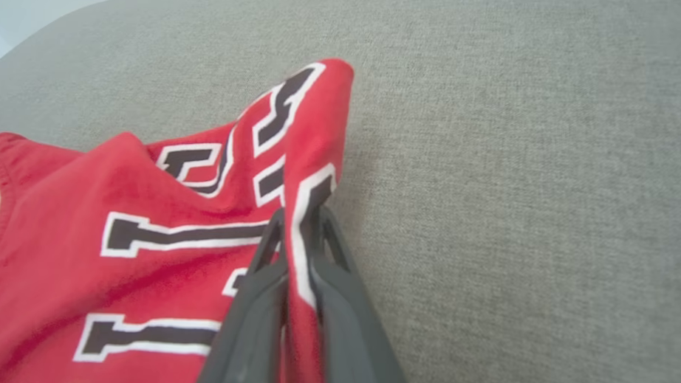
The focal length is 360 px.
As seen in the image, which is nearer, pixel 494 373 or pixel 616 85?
pixel 494 373

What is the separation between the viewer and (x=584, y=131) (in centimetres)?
13.4

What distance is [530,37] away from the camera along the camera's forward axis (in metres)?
0.17

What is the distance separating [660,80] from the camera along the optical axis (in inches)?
5.64

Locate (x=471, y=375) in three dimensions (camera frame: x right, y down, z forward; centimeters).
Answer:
(3.4, 4.8, 9.8)

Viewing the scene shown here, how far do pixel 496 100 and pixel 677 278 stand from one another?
8.1 cm

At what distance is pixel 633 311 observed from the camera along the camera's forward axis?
0.10m

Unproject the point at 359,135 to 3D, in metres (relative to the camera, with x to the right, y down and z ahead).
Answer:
(0.008, -0.023, 0.151)

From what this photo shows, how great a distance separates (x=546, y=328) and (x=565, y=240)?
0.03 m

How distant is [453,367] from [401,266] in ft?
0.10

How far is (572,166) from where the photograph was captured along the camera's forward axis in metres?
0.13

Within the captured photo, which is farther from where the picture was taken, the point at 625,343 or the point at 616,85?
the point at 616,85

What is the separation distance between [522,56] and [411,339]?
131 mm

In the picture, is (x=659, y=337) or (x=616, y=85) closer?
(x=659, y=337)

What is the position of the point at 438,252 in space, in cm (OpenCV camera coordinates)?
(3.0, 1.9, 11.7)

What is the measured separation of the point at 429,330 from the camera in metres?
0.10

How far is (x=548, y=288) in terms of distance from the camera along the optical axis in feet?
0.35

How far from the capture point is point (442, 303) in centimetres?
10.9

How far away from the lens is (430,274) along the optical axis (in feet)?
0.37

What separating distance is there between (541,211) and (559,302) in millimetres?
29

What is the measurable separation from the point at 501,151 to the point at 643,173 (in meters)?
0.04
